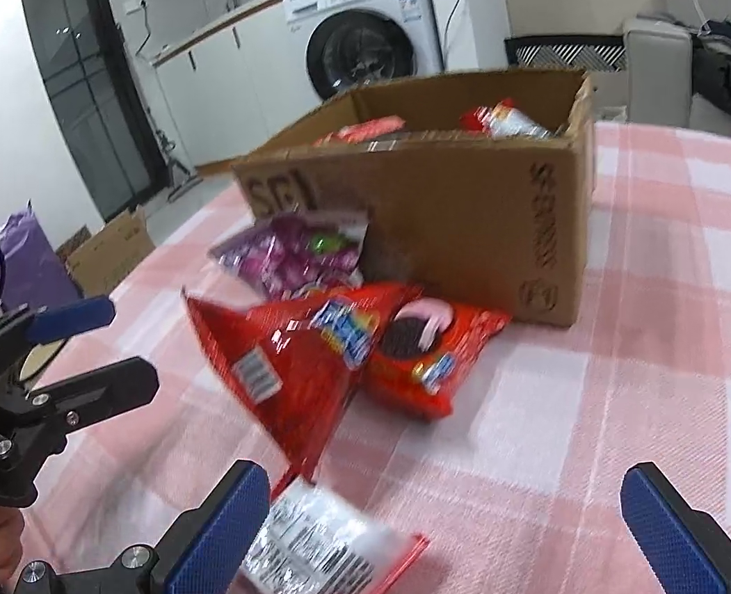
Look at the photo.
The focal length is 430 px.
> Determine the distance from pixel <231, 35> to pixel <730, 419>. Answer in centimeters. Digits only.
259
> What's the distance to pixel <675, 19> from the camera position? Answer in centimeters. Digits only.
115
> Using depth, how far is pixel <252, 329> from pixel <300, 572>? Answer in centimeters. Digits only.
10
